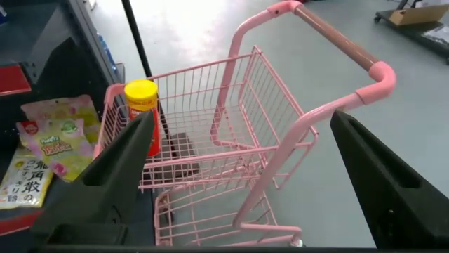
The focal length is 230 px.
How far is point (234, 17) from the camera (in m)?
2.671
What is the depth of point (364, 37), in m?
2.337
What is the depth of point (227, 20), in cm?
262.9
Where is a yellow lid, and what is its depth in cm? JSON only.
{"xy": [141, 88], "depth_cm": 50.4}
